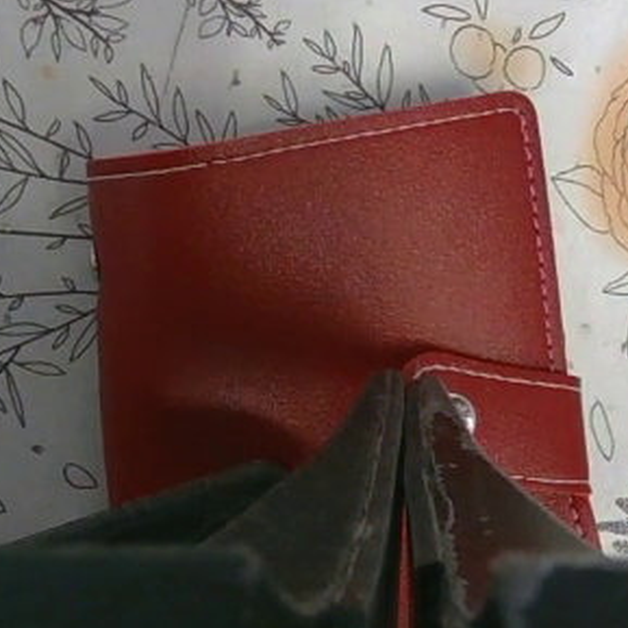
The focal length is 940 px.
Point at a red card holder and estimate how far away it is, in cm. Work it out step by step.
Pixel: (327, 255)
Edges: (100, 370), (560, 316)
Span in the image = √((560 − 100)² + (370 − 316)²) = 463 px
True span ≈ 7.8 cm
Depth = focal length × true span ÷ span in the image = 940 × 7.8 ÷ 463 = 15.8 cm
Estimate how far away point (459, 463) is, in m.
0.102
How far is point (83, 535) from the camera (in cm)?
13.3
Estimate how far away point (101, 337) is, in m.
0.152
